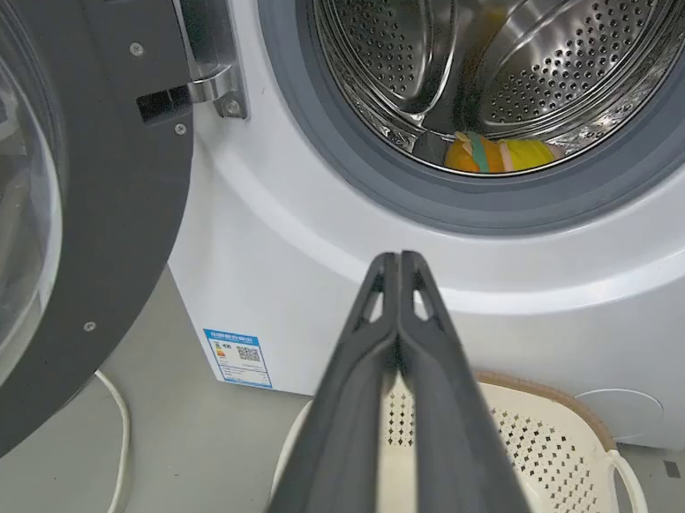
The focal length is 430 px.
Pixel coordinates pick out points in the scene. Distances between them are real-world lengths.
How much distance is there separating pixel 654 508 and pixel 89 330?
0.623m

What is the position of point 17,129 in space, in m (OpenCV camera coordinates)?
(-0.175, -0.069, 0.262)

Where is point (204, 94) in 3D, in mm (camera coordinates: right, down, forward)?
(-103, -125, 355)

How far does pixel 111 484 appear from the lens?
56.7 centimetres

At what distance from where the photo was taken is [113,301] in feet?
1.187

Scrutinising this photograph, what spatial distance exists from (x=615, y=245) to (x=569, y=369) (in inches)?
6.07

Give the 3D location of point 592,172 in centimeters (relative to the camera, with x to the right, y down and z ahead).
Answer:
(21.5, -7.4, 34.7)

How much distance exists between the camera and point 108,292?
0.355 m

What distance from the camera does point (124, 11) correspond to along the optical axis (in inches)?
11.33

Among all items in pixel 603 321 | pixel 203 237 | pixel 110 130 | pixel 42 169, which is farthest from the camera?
pixel 203 237

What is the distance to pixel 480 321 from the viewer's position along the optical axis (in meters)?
0.421

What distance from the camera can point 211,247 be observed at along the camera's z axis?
18.64 inches

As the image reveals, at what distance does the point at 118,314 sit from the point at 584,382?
45.2cm

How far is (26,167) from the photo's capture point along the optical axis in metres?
0.262

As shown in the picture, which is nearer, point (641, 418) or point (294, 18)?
point (294, 18)

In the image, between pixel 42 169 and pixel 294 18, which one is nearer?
pixel 42 169

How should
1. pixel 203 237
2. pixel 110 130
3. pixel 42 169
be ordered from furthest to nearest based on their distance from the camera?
pixel 203 237, pixel 110 130, pixel 42 169

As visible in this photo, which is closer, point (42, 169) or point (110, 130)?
point (42, 169)

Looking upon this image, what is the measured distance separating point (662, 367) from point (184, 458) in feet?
1.895

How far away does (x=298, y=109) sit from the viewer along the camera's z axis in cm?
37.1

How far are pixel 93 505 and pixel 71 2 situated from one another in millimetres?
541

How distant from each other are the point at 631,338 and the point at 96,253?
1.519 feet

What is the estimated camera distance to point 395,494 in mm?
489
